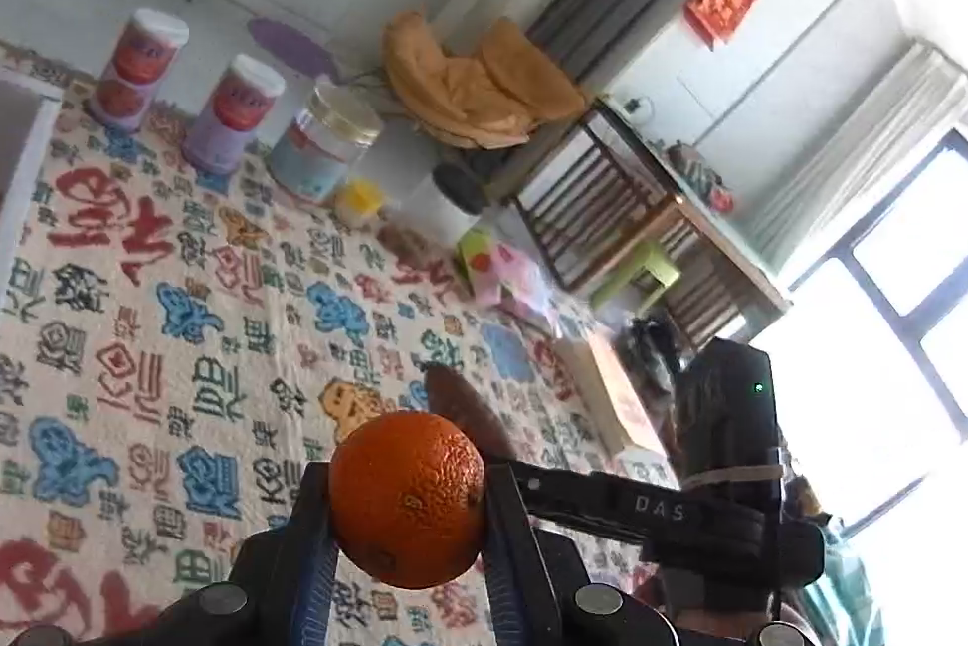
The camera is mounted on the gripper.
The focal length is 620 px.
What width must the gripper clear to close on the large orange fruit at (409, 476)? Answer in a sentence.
The large orange fruit at (409, 476) has a width of 2.9 cm.
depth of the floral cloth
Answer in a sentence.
From the lens, the floral cloth is about 46.5 cm away.
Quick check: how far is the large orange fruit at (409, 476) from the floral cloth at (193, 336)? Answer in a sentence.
The floral cloth at (193, 336) lies at a distance from the large orange fruit at (409, 476) of about 39.4 cm.
